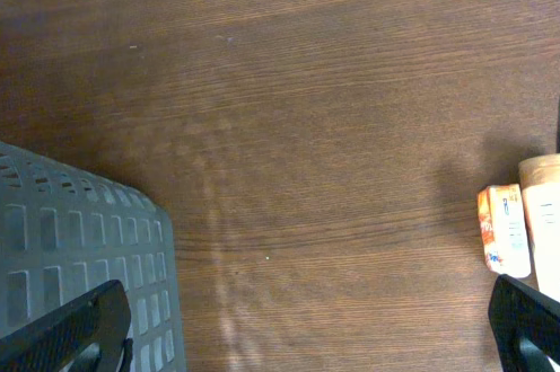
The grey perforated basket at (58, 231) is on the left or the right of the end effector?

left

How far is the grey perforated basket in front of your fingers, counting only the direction they point? In centimetres, please.

11.2 centimetres

